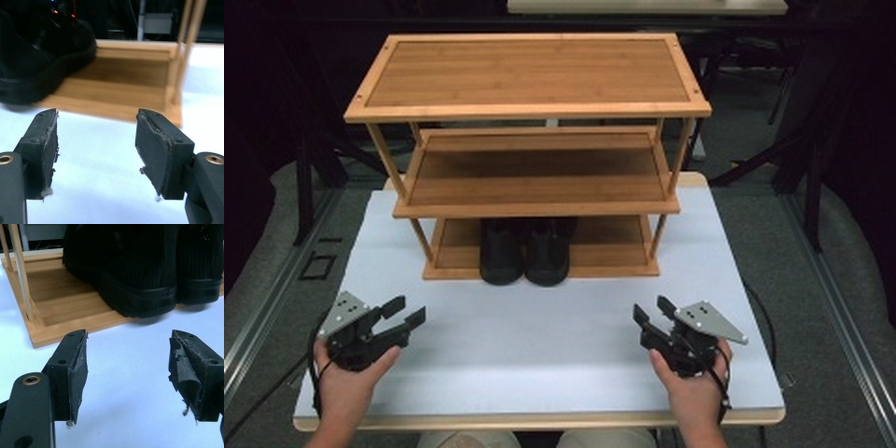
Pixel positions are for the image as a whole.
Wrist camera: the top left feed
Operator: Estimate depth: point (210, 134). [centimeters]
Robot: 24.3 cm.
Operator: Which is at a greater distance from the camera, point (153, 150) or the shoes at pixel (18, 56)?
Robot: The shoes at pixel (18, 56).
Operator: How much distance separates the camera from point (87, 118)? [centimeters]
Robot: 26.5 cm.
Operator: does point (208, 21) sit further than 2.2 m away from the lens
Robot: No.
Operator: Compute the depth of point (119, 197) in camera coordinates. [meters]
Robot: 0.182 m.
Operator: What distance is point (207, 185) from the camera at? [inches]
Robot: 2.5 in.
